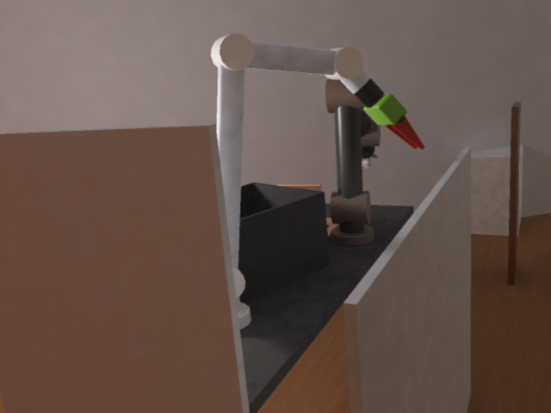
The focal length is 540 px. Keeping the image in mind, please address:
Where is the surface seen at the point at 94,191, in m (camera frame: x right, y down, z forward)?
(-0.310, -0.026, 0.923)

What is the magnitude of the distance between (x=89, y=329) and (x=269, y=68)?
0.652 metres

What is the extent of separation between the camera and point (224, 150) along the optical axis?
1.150 metres

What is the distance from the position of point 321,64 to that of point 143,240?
591mm

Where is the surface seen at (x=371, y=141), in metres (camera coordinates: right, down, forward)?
(0.329, -0.223, 1.847)

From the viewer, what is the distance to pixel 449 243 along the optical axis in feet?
5.183

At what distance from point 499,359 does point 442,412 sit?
1.036 meters

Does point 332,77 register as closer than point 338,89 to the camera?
Yes

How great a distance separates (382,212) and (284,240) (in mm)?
728

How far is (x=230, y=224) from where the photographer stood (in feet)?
3.885

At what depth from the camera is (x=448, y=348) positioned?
5.360 ft

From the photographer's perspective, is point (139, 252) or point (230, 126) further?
point (230, 126)

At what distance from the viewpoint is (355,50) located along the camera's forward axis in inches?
48.80

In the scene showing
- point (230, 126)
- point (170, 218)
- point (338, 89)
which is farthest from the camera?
point (338, 89)

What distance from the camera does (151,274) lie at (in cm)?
91.5

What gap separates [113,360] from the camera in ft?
3.342

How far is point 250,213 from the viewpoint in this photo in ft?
5.655

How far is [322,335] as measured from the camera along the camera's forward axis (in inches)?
110.49

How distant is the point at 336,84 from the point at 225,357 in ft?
3.356

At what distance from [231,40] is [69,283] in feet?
1.869

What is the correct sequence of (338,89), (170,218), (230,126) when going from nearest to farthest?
(170,218), (230,126), (338,89)

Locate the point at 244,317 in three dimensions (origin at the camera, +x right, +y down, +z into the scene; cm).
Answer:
(-7.0, 25.4, 123.0)
